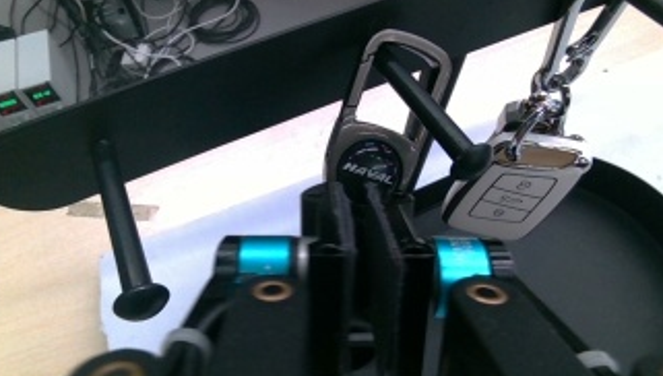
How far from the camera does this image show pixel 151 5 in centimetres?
140.9

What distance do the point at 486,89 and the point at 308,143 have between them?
147 millimetres

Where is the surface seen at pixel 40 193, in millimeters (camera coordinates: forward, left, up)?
(96, 65, -1)

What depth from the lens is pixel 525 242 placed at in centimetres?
27.7

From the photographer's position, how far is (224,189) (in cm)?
32.5

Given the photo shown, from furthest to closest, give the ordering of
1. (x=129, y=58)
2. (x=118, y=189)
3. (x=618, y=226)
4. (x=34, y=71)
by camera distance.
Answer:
(x=129, y=58), (x=34, y=71), (x=618, y=226), (x=118, y=189)

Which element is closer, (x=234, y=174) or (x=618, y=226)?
(x=618, y=226)

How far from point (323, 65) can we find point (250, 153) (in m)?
0.243

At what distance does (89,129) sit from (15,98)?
48.11 inches

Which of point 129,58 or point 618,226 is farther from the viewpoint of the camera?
point 129,58

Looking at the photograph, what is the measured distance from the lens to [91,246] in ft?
0.990

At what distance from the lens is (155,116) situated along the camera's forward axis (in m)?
0.096

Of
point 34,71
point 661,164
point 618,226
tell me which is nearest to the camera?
point 618,226

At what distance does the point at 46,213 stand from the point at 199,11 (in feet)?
4.035

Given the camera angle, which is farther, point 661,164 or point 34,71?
point 34,71

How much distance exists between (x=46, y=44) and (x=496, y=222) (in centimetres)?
129.7

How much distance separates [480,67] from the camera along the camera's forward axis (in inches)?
14.91

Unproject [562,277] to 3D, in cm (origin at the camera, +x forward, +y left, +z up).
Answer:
(26.5, -13.4, -5.3)

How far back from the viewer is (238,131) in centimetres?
10.9

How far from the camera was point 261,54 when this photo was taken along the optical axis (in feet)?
0.319

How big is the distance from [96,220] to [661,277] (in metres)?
0.364

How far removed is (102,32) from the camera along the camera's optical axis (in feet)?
4.079

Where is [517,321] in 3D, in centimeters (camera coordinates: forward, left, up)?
(6.4, -2.6, -1.9)
